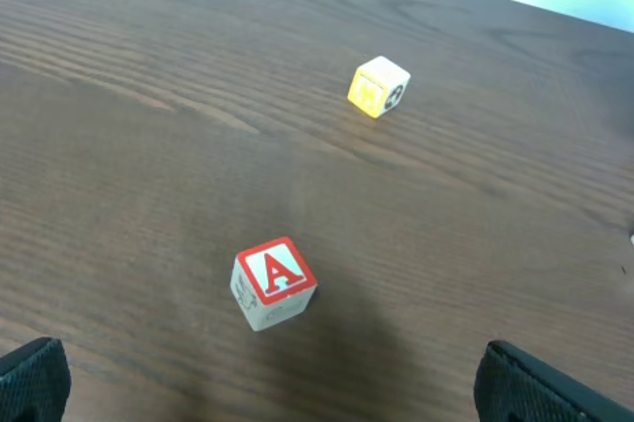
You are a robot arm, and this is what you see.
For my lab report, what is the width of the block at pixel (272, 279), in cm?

3.9

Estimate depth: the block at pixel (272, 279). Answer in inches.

8.1

